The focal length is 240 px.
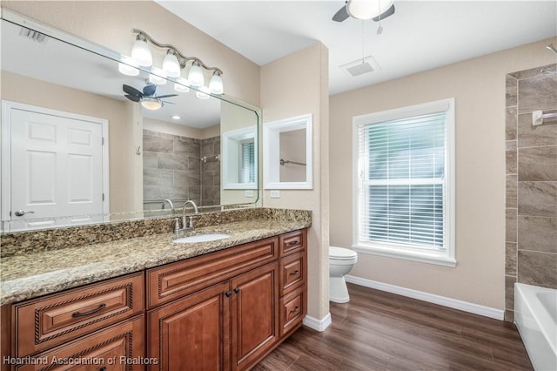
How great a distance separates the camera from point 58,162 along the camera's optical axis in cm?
125

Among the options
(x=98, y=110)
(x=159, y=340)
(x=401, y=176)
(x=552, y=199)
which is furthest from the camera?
(x=401, y=176)

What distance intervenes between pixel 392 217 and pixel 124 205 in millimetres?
2717

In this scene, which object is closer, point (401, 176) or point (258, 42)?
point (258, 42)

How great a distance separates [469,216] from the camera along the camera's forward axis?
7.67ft

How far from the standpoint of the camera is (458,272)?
2.38m

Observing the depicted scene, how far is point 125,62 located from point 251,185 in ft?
4.53

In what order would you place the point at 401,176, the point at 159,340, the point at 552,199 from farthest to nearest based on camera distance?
1. the point at 401,176
2. the point at 552,199
3. the point at 159,340

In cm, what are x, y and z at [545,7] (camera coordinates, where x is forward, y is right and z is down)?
(166, 187, -125)

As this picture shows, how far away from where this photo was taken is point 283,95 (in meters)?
2.29

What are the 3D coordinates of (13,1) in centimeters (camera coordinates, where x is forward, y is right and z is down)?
(111, -124, -86)

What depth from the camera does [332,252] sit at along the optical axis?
8.62 feet

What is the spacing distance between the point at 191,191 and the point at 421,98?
2.58 m

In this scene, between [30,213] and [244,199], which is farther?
[244,199]

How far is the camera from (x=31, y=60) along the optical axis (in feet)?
3.89

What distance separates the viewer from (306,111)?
6.96 feet

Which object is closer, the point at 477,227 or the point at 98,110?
the point at 98,110

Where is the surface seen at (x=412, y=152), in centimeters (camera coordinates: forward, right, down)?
(270, 152, -37)

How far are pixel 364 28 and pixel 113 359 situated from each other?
8.34 ft

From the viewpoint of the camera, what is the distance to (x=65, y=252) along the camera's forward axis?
1171mm

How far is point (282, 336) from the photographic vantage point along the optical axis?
5.95 feet

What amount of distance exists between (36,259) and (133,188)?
0.62 meters

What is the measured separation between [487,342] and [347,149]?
7.35ft
